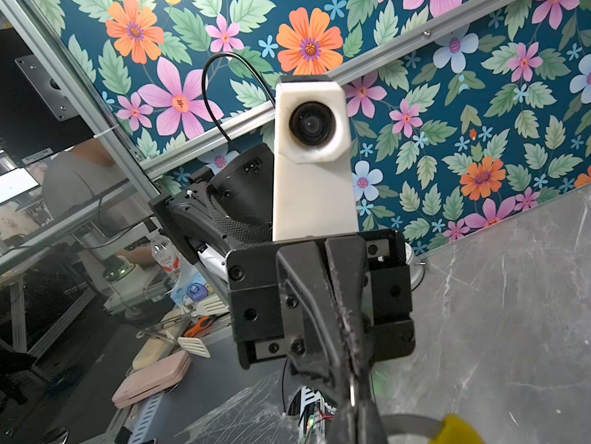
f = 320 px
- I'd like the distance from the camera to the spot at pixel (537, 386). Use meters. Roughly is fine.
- 0.36 m or so.
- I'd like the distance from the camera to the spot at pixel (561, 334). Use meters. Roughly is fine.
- 0.39 m or so.
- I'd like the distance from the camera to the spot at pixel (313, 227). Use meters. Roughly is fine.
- 0.19 m or so.
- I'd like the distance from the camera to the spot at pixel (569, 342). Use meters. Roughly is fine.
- 0.38 m or so.
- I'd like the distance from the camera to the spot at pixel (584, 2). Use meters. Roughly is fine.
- 0.52 m or so.
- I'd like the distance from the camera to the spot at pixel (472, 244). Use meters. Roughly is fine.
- 0.62 m or so.
